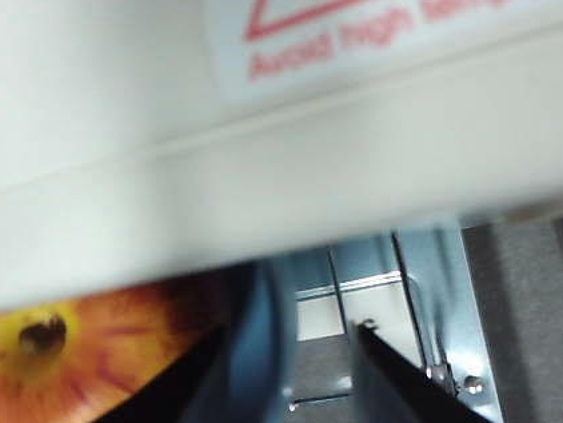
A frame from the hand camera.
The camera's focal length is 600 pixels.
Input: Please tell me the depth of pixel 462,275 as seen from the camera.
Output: 22.5 centimetres.
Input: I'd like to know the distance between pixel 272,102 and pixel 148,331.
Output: 9.2 centimetres.
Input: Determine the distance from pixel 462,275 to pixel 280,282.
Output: 8.9 centimetres.
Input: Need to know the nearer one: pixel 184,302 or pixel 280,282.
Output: Pixel 184,302.
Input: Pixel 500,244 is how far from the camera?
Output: 24.0 centimetres.
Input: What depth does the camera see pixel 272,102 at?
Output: 5.1 centimetres.
